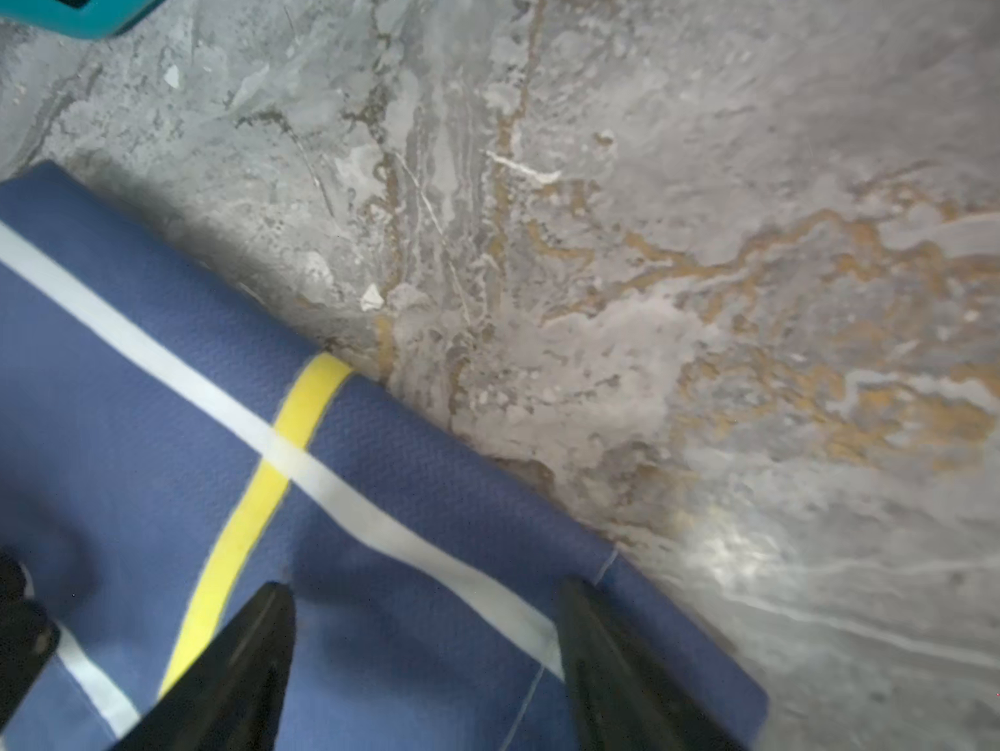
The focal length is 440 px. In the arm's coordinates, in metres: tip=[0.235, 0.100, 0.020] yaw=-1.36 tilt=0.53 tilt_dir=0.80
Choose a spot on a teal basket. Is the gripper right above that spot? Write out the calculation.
Teal basket: at (88, 4)
Going straight down, the gripper lands at: (449, 588)
Gap right in the picture: about -0.097 m
Gap up in the picture: about 0.137 m
Picture right, in the arm's axes = (cos(yaw), sin(yaw)) = (cos(-1.36), sin(-1.36)) = (0.209, -0.978)
Picture up, in the arm's axes = (-sin(yaw), cos(yaw)) = (0.978, 0.209)
Move = gap right * picture right + gap up * picture up = -0.097 * (0.209, -0.978) + 0.137 * (0.978, 0.209) = (0.114, 0.123) m
Target = tip + move = (0.235, 0.100) + (0.114, 0.123) = (0.349, 0.223) m
Length of the move = sqrt(0.114^2 + 0.123^2) = 0.168 m
Lined up (within 0.02 m)? 0.168 >= 0.02, so no
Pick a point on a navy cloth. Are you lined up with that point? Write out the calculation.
Navy cloth: at (75, 467)
Going straight down, the gripper lands at: (449, 588)
Gap right in the picture: about -0.110 m
Gap up in the picture: about 0.020 m
Picture right, in the arm's axes = (cos(yaw), sin(yaw)) = (cos(-1.36), sin(-1.36)) = (0.209, -0.978)
Picture up, in the arm's axes = (-sin(yaw), cos(yaw)) = (0.978, 0.209)
Move = gap right * picture right + gap up * picture up = -0.110 * (0.209, -0.978) + 0.020 * (0.978, 0.209) = (-0.003, 0.112) m
Target = tip + move = (0.235, 0.100) + (-0.003, 0.112) = (0.232, 0.212) m
Length of the move = sqrt((-0.003)^2 + 0.112^2) = 0.112 m
Lined up (within 0.02 m)? 0.112 >= 0.02, so no
